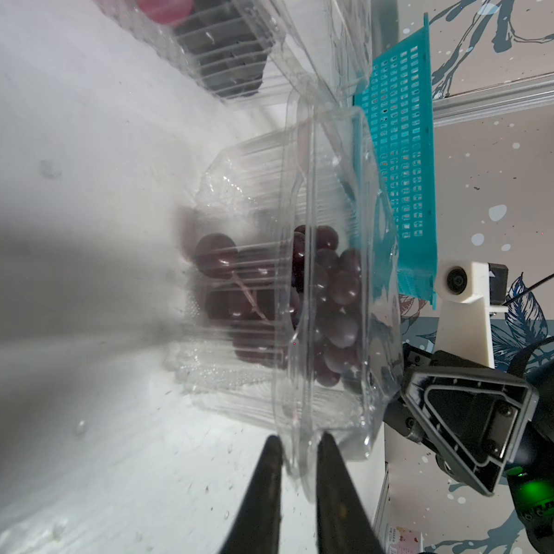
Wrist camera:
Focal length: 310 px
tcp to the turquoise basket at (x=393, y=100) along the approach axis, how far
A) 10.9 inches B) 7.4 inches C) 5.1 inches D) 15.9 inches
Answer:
D
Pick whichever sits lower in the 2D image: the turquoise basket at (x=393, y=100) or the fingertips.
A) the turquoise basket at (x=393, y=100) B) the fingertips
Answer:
B
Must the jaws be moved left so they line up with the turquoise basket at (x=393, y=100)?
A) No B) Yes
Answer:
A
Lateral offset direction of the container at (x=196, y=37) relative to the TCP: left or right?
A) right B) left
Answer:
B
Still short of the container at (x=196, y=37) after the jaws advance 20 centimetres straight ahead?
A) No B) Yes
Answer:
A
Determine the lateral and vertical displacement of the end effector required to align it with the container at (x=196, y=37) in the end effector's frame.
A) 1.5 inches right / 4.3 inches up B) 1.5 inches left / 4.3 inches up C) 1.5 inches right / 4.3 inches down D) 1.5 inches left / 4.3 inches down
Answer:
B
